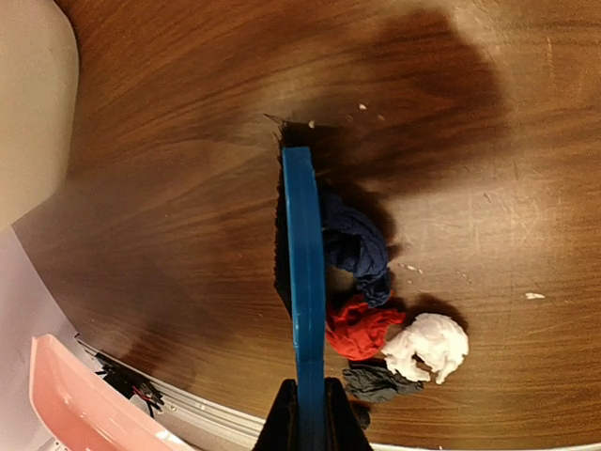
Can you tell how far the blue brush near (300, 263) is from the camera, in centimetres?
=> 7.6 centimetres
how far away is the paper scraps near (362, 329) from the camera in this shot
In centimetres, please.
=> 14.2 centimetres
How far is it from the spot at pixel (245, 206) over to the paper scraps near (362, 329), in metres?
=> 0.082 metres
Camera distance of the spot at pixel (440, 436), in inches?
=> 7.8 inches
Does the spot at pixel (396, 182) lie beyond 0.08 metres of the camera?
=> yes
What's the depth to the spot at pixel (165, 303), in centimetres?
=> 24.9 centimetres
